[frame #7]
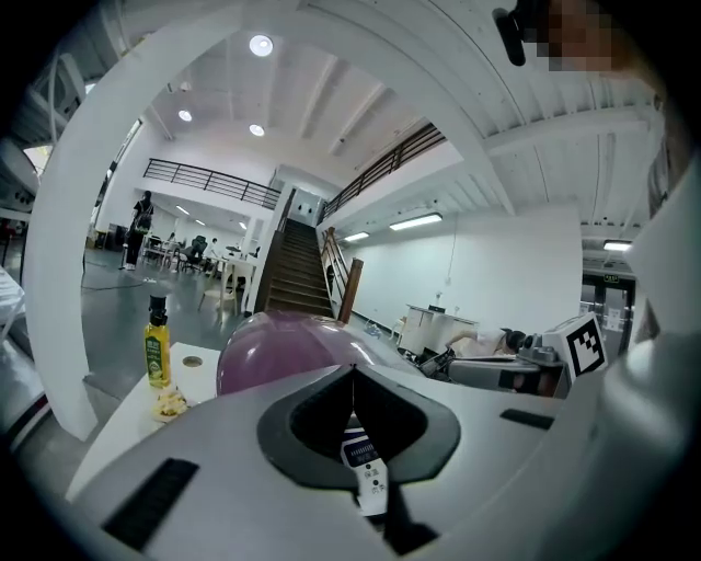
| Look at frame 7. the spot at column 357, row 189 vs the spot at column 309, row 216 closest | the spot at column 357, row 189 |
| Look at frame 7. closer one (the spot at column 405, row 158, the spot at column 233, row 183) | the spot at column 405, row 158 |
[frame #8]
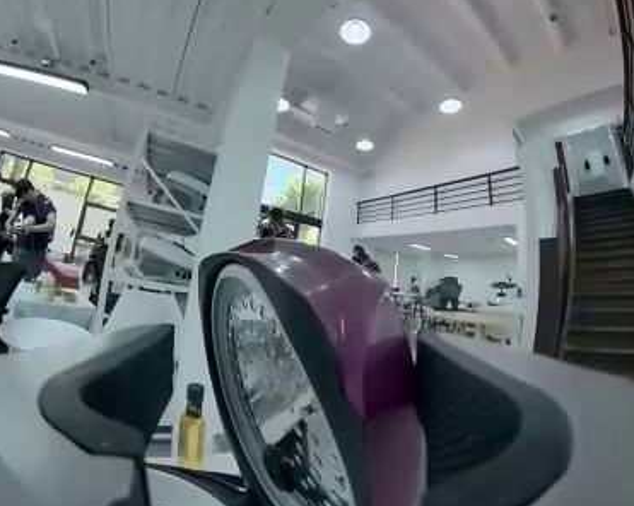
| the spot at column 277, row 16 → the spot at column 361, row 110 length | 6.69 m |
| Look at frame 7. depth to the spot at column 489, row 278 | 2.05 m |
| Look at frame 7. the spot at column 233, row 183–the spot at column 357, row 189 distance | 4.69 m |
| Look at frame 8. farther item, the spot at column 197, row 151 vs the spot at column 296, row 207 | the spot at column 296, row 207 |
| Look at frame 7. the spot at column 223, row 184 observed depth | 4.62 m |
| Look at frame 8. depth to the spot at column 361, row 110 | 7.02 m |
